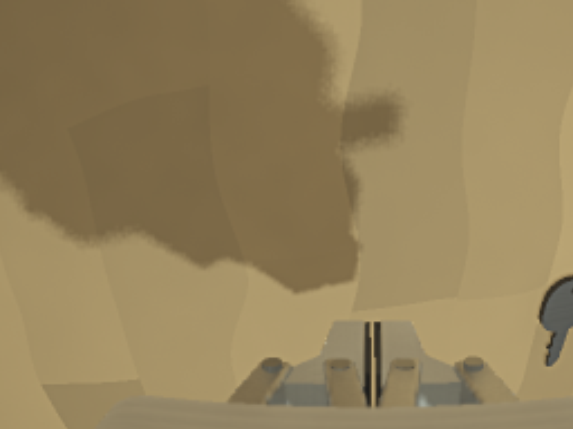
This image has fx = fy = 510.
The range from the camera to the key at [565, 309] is 17.6 cm.
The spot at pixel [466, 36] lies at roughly 12.7 cm from the camera.
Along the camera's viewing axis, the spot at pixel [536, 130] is 14.2 cm out.
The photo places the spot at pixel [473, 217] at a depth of 15.4 cm.
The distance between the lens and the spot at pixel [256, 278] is 15.5 cm.
